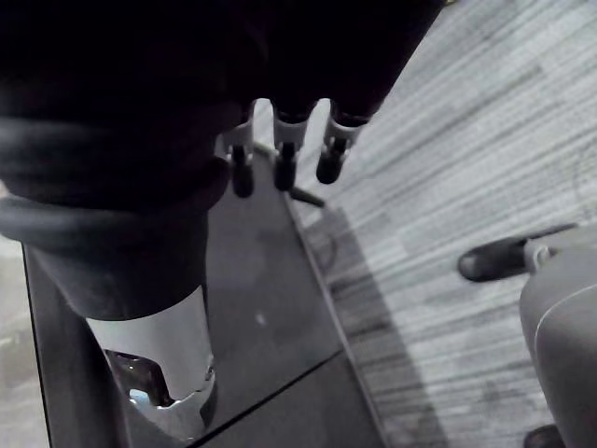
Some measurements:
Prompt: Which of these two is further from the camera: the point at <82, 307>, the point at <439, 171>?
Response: The point at <439, 171> is farther.

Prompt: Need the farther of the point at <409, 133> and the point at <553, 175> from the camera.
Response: Probably the point at <409, 133>.

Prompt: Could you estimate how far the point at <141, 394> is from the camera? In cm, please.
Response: It's about 7.4 centimeters away.

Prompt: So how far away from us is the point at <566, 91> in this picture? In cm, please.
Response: I'd estimate 47.0 centimeters.

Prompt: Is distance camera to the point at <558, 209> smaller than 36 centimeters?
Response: no

